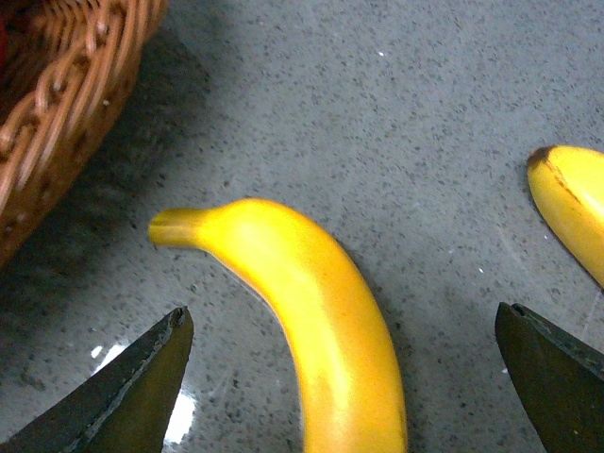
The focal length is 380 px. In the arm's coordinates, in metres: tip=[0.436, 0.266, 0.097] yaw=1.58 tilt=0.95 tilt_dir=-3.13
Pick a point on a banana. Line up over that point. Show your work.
Banana: at (302, 293)
Spot straight below the gripper: (324, 332)
Gap right in the image ≈ -0.008 m
Gap up in the image ≈ 0.013 m
Image right, in the arm's axes = (cos(yaw), sin(yaw)) = (cos(1.58), sin(1.58)) = (-0.009, 1.000)
Image up, in the arm's axes = (-sin(yaw), cos(yaw)) = (-1.000, -0.009)
Move = gap right × image right + gap up × image up = -0.008 × (-0.009, 1.000) + 0.013 × (-1.000, -0.009) = (-0.013, -0.008) m
New position = tip + move = (0.436, 0.266) + (-0.013, -0.008) = (0.423, 0.258) m
Distance to move = √((-0.013)² + (-0.008)²) = 0.015 m
Lined up to begin with (within 0.02 m)? 0.015 < 0.02, so yes
